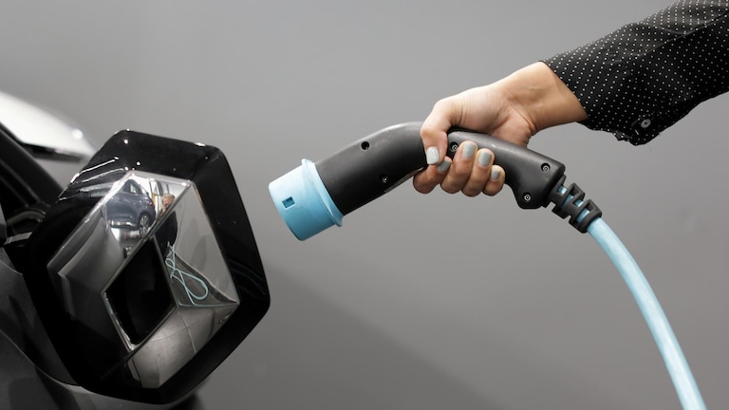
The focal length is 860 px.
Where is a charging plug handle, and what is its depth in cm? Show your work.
Location: (408, 159)
Edges: (315, 163), (564, 167)
Size in pixels = sqrt((564 - 315)^2 + (167 - 163)^2) = 249 px
True size: about 22.1 cm
Distance from the camera = focal length * true size / size in pixels = 860 * 22.1 / 249 = 76.3 cm
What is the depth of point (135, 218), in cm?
67.0
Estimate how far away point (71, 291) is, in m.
0.681
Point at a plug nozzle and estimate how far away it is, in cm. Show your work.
Location: (304, 201)
Edges: (287, 173), (322, 231)
Size in pixels = sqrt((322 - 287)^2 + (231 - 173)^2) = 68 px
True size: about 6.0 cm
Distance from the camera = focal length * true size / size in pixels = 860 * 6.0 / 68 = 75.9 cm
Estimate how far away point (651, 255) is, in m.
1.160
